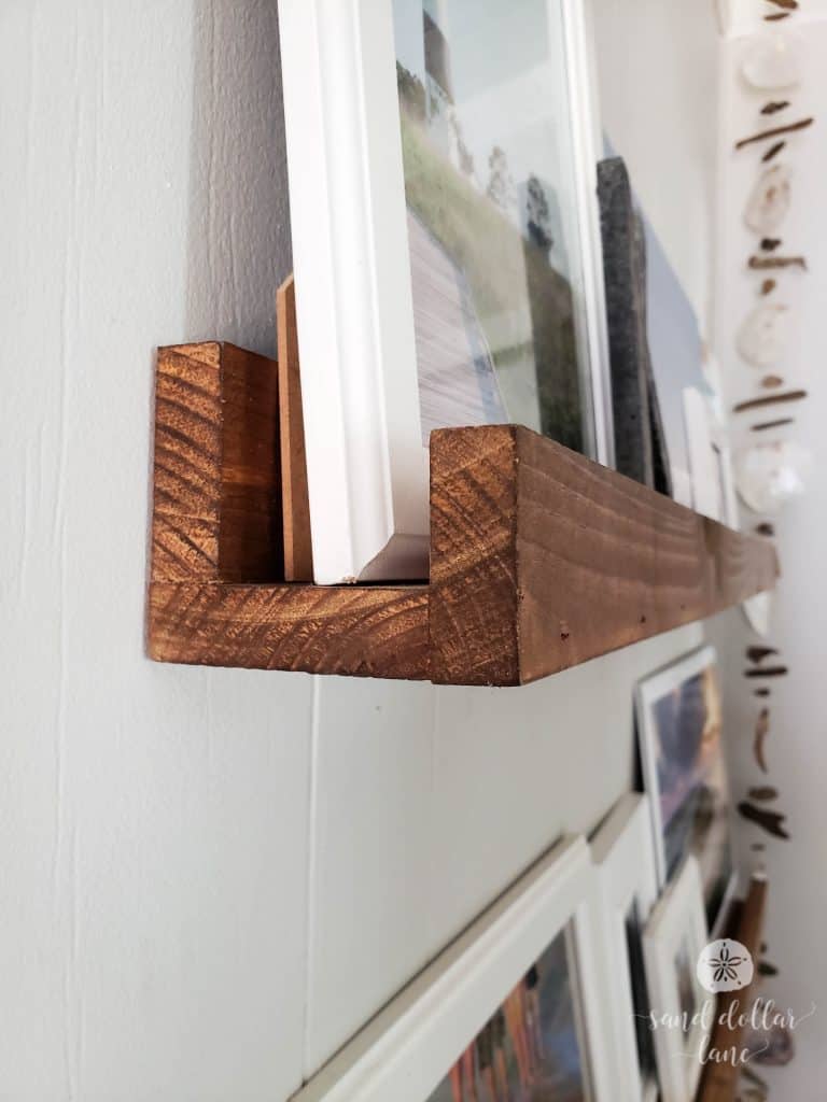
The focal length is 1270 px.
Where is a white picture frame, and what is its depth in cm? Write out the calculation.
Location: (653, 768)
Opposite edges: (661, 669), (715, 931)
Span in pixels = sqrt((715 - 661)^2 + (931 - 669)^2) = 268 px
Physical span: about 22.8 cm
Depth = focal length * physical span / span in pixels = 1270 * 22.8 / 268 = 108.0 cm
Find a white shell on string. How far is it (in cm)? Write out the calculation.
Location: (771, 474)
Opposite edges: (740, 495), (807, 451)
Span in pixels = sqrt((807 - 740)^2 + (495 - 451)^2) = 80 px
Physical span: about 8.8 cm
Depth = focal length * physical span / span in pixels = 1270 * 8.8 / 80 = 139.7 cm
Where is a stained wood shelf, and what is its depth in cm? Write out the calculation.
Location: (488, 554)
Opposite edges: (152, 514), (770, 585)
Span in pixels = sqrt((770 - 152)^2 + (585 - 514)^2) = 622 px
Physical span: about 27.7 cm
Depth = focal length * physical span / span in pixels = 1270 * 27.7 / 622 = 56.6 cm
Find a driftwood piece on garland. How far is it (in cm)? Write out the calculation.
Location: (775, 132)
Opposite edges: (736, 144), (815, 121)
Span in pixels = sqrt((815 - 736)^2 + (144 - 121)^2) = 82 px
Physical span: about 9.2 cm
Depth = focal length * physical span / span in pixels = 1270 * 9.2 / 82 = 142.5 cm
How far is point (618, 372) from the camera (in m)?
0.777
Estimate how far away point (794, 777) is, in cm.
138.3
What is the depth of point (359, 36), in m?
0.573
